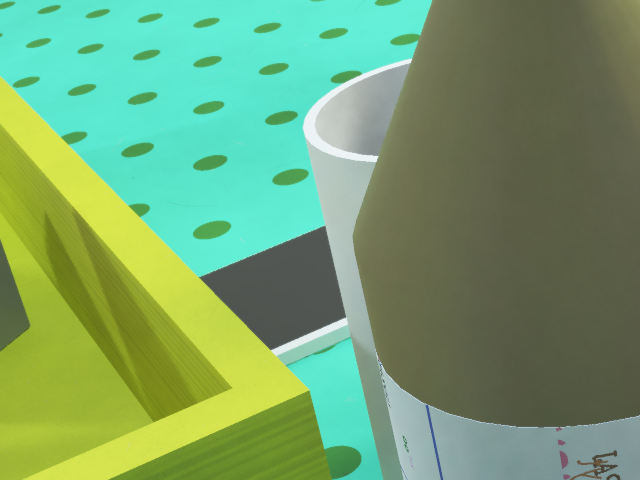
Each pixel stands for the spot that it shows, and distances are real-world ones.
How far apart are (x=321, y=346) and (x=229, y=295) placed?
0.165 ft

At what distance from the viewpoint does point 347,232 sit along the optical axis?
0.35 metres

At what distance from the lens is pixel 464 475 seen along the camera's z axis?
0.733 ft

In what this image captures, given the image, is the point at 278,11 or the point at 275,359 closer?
the point at 275,359

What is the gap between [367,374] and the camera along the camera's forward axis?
1.228 ft

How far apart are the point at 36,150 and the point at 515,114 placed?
1.040 feet

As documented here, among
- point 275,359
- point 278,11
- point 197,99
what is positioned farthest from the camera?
point 278,11

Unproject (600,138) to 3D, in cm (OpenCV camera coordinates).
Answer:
(4.0, -1.5, 20.0)

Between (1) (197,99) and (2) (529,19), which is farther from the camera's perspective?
(1) (197,99)

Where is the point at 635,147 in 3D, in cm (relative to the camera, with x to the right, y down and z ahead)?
(4.6, -1.3, 20.1)

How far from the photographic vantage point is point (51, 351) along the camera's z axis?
51.0cm

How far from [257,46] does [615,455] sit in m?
0.59

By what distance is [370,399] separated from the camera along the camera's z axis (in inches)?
14.96

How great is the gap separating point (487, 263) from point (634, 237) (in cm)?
2.1

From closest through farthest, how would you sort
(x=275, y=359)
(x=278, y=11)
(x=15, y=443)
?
(x=275, y=359)
(x=15, y=443)
(x=278, y=11)

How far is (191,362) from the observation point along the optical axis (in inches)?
14.16

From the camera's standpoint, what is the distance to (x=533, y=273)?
0.659 ft

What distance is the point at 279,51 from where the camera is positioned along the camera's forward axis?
763 mm

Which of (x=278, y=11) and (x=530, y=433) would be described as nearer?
(x=530, y=433)

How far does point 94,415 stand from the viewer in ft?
1.53

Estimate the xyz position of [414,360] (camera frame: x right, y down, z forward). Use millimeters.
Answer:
(15, 19, 219)

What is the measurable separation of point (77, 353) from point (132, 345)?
7.6cm

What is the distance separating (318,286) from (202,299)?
0.14 metres
